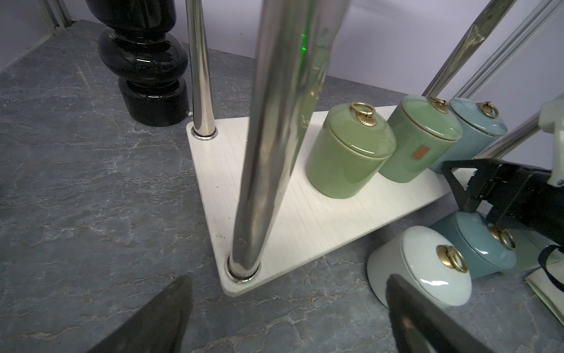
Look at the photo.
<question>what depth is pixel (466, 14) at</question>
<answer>54.7 cm.</answer>
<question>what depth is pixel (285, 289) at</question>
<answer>22.4 cm.</answer>
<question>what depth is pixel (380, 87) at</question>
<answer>64.7 cm.</answer>
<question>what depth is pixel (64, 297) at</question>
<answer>17.6 cm.</answer>
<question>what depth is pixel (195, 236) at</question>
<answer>23.3 cm.</answer>
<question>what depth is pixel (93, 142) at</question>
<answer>27.2 cm.</answer>
